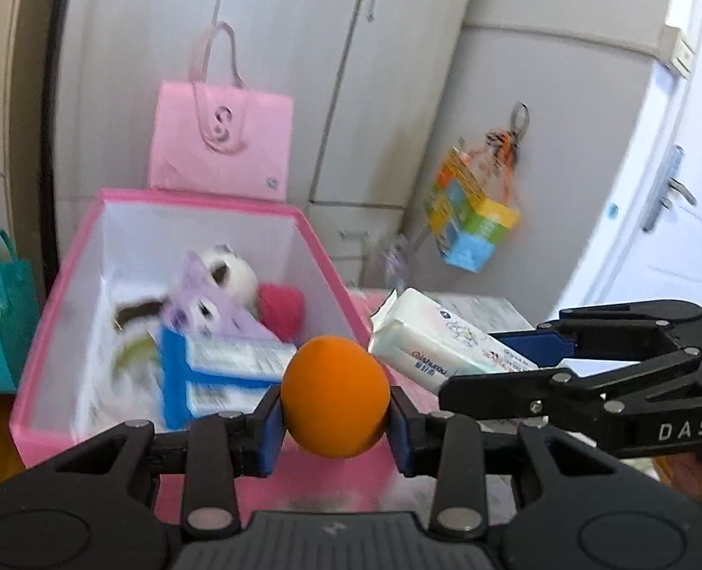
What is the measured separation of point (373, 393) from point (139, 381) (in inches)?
7.97

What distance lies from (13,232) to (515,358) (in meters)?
1.28

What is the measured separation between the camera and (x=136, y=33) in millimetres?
740

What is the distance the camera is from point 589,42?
2.395 ft

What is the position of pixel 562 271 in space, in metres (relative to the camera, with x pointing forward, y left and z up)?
(0.845, -0.460, 0.033)

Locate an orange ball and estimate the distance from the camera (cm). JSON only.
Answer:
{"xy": [336, 395], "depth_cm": 12.1}

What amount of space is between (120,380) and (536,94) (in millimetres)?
1035

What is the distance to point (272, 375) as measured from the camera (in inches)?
12.36

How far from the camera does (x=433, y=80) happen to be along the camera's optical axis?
3.786 ft

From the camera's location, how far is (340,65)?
1.01m

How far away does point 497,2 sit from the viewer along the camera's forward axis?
3.218 feet

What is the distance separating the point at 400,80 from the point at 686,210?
867mm

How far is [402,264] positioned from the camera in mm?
1358

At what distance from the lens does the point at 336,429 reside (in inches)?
4.76

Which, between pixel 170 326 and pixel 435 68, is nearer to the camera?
pixel 170 326

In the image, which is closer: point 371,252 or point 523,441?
point 523,441

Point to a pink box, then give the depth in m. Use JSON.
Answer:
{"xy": [194, 491], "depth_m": 0.066}

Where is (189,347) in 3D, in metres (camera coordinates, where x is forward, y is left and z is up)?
(0.296, 0.119, -0.046)
